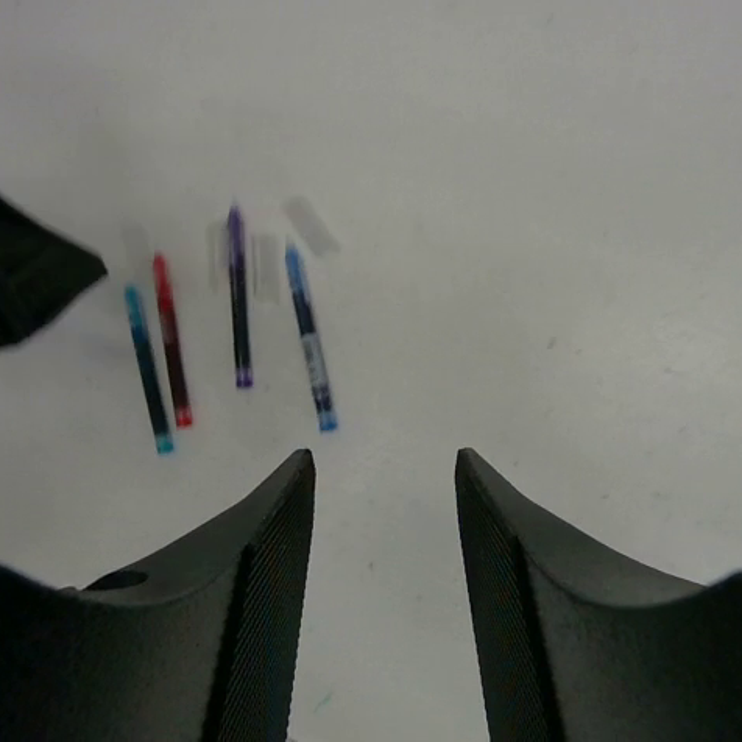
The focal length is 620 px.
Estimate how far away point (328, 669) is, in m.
0.353
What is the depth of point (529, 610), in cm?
7.0
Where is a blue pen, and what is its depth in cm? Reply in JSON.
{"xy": [293, 262], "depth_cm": 37.3}
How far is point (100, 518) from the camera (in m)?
0.402
